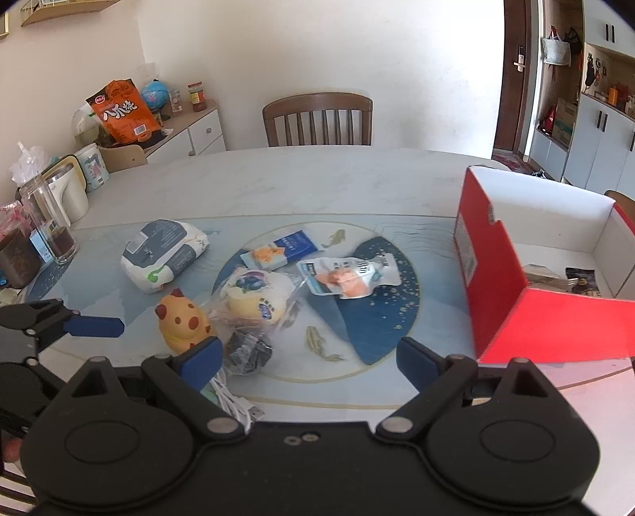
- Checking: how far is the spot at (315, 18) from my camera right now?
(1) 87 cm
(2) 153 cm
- (1)
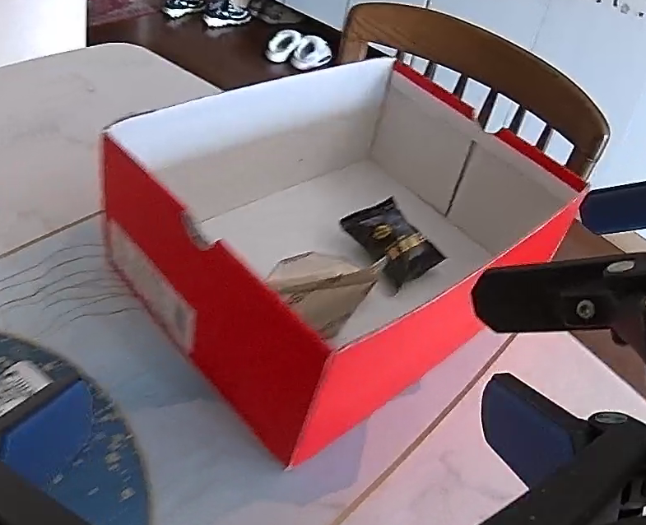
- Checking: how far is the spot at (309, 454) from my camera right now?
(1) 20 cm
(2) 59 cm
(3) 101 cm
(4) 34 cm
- (4)
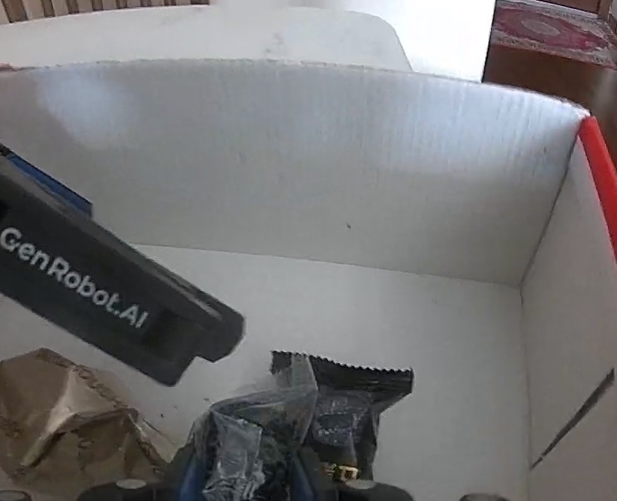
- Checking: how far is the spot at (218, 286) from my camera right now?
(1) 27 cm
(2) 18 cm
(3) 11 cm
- (1)
